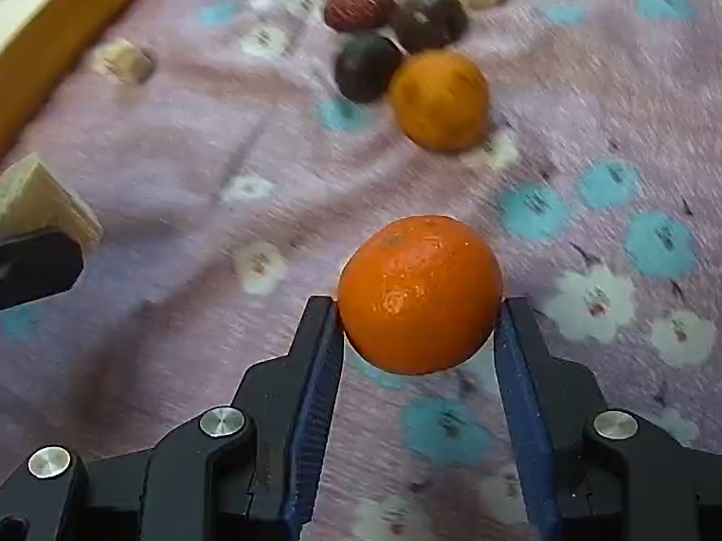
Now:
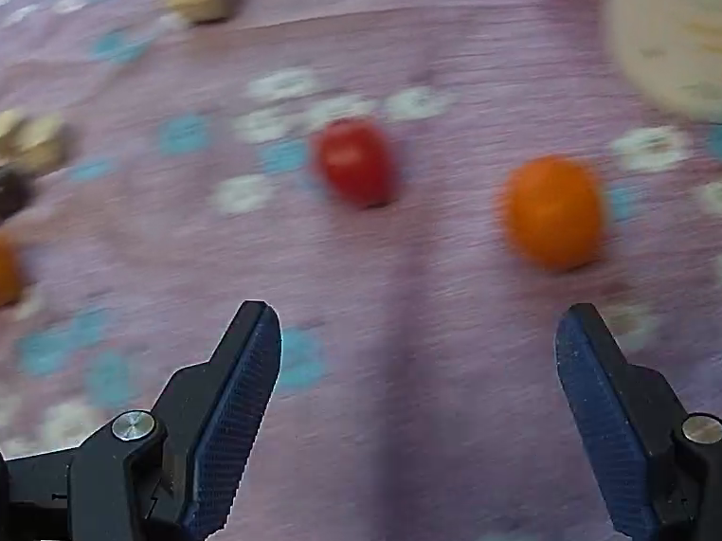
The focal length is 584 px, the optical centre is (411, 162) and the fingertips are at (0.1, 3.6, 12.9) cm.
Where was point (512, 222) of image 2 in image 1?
out of view
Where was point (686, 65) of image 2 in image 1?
out of view
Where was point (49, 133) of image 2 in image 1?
out of view
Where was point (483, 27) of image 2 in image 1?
out of view
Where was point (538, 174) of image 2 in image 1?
out of view
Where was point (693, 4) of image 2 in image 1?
out of view
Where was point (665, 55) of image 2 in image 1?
out of view
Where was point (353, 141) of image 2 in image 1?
out of view
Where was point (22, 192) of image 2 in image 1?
[457, 24]
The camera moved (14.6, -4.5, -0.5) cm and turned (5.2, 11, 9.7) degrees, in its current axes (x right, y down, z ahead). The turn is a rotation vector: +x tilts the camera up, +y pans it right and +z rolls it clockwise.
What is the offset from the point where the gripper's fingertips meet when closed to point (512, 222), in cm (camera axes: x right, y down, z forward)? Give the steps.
Same point in image 1: out of view, so can't triangulate
Depth ≈ 16.8 cm
Right of the camera = (x − centre x) × depth / focal length = (512 − 411) × 16.8 / 584 = 2.9 cm
Down from the camera = (y − centre y) × depth / focal length = (222 − 162) × 16.8 / 584 = 1.7 cm
From the fingertips = (right, down, depth) − fingertips = (2.9, 1.7, 16.8) − (0.1, 3.6, 12.9) = (2.8, -1.9, 3.9) cm
Would the fingertips close on that exact spot? no
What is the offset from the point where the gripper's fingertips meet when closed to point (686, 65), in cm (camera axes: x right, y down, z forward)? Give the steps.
Same point in image 1: out of view, so can't triangulate
Depth ≈ 18.7 cm
Right of the camera ≈ 9.7 cm
Down from the camera ≈ -3.4 cm
From the fingertips = (right, down, depth) − fingertips = (9.7, -3.4, 18.7) − (0.1, 3.6, 12.9) = (9.6, -7.0, 5.8) cm
Would the fingertips close on that exact spot? no
